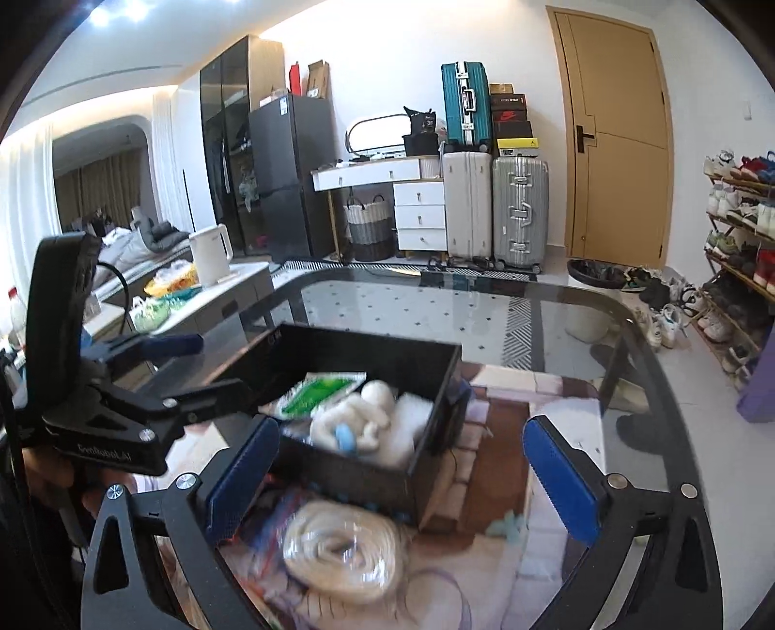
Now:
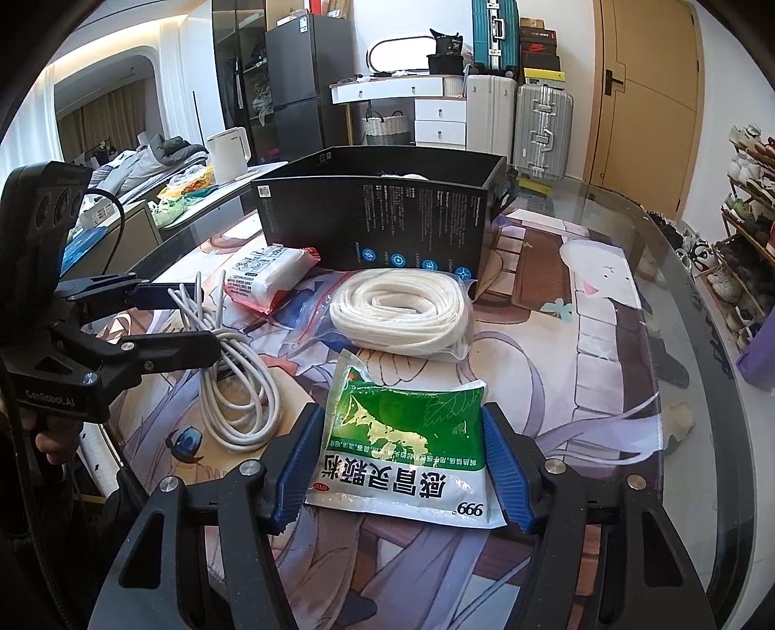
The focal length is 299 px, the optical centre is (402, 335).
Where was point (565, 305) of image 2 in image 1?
[515, 518]
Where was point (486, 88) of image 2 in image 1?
[461, 167]
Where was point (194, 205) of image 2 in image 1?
[178, 309]
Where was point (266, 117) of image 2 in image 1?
[252, 202]
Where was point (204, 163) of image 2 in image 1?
[189, 256]
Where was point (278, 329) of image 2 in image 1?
[245, 550]
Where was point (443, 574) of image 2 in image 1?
out of view
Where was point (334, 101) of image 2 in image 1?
[316, 188]
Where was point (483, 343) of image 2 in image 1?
[421, 581]
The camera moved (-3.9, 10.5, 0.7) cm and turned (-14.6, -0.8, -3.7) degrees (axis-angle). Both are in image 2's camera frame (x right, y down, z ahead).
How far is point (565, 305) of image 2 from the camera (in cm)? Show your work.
Same point in image 1: (515, 518)
Lens distortion: too large to triangulate
Estimated depth ≈ 18.2 cm
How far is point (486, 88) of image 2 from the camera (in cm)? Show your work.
Same point in image 1: (461, 167)
Lens distortion: too large to triangulate
Estimated depth ≈ 125.1 cm
